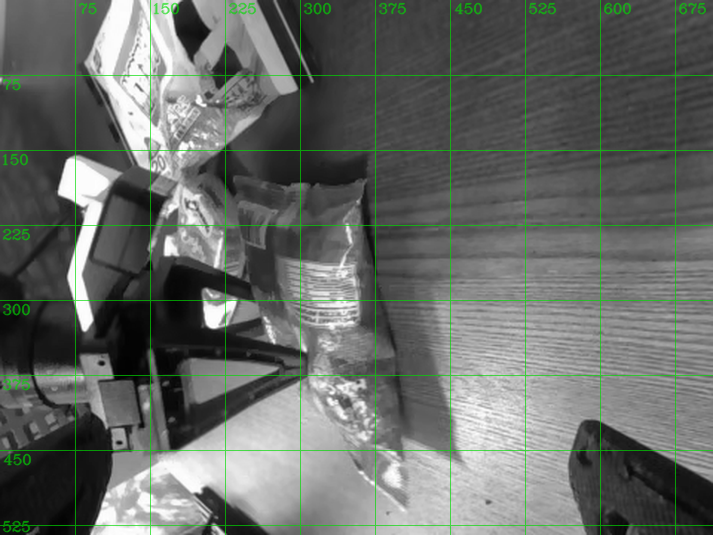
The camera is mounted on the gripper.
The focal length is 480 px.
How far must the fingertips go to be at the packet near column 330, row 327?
13.8 centimetres
